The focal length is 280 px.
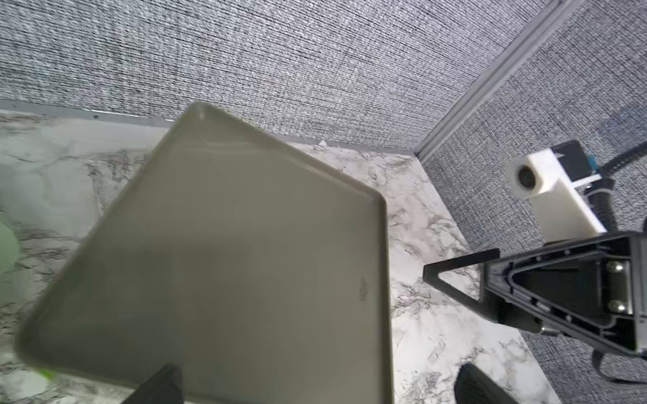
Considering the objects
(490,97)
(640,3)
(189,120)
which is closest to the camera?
(189,120)

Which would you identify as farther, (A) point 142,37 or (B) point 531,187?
(A) point 142,37

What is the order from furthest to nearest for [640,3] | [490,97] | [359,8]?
[490,97] → [640,3] → [359,8]

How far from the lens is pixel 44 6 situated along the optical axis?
0.331 m

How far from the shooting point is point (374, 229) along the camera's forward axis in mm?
257

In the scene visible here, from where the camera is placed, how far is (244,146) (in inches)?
9.21

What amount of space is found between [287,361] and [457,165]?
0.799 metres

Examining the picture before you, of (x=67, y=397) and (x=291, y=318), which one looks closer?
(x=291, y=318)

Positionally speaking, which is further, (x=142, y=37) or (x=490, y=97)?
(x=490, y=97)

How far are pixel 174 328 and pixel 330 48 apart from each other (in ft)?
1.722

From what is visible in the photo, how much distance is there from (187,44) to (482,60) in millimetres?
661

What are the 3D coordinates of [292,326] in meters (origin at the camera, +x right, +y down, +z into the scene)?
(-0.020, 0.075, 0.176)

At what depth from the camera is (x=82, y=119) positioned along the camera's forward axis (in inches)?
15.65

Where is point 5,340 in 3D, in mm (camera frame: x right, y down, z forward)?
(-298, 121, 240)

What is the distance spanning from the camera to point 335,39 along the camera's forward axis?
528 mm

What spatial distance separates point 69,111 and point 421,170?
0.774 meters

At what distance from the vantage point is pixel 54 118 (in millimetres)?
376

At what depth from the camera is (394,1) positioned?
0.515 m

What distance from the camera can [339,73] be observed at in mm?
585

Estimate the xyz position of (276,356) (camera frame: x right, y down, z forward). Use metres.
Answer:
(-0.029, 0.087, 0.161)

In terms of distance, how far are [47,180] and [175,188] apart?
0.284 m

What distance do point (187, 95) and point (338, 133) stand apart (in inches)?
13.83

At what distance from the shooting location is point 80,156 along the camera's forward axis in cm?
36.6
